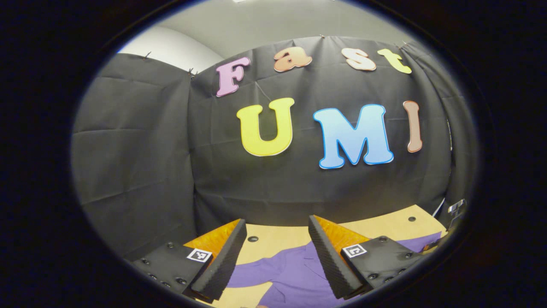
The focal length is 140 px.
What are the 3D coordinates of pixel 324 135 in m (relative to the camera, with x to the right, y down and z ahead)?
(0.256, -0.121, 0.646)

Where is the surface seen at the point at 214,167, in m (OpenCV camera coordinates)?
(-0.428, 0.090, 0.935)

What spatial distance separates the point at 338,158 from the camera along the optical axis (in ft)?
2.035

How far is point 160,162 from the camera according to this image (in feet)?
2.511

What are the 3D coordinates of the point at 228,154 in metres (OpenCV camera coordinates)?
(-0.300, -0.019, 0.890)

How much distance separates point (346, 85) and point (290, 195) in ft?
2.547

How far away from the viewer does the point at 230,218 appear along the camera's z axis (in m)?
0.874

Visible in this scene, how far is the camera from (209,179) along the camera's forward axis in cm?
95.5

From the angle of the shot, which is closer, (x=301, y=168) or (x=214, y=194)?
(x=301, y=168)

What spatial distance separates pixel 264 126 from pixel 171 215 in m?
1.021

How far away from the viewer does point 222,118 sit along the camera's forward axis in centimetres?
92.8

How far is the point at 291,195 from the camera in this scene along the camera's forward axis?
2.312ft

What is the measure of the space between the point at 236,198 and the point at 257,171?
27.0 cm

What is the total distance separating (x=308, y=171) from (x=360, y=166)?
0.273 meters

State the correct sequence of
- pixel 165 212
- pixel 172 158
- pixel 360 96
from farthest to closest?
pixel 172 158
pixel 165 212
pixel 360 96

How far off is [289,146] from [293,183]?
0.748 feet

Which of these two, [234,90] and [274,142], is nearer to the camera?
[274,142]

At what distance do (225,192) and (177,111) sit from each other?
36.44 inches

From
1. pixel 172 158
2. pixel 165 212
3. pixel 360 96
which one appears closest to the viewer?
pixel 360 96

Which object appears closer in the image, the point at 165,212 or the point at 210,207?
the point at 165,212

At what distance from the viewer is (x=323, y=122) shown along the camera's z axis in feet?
2.127

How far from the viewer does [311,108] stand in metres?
0.686
